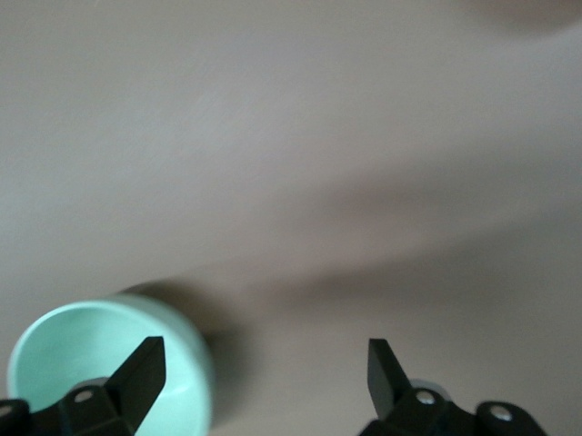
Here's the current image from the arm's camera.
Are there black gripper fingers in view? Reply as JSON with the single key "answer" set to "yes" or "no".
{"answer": "yes"}
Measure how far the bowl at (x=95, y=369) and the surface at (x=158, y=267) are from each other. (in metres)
0.092 m
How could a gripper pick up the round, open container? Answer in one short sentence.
Put one finger inside and one outside, then pinch the rim gently.
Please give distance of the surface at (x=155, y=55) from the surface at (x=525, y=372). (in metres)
0.347 m
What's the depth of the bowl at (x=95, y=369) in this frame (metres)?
0.266 m
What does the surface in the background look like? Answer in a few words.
Plain, pale grey and smooth
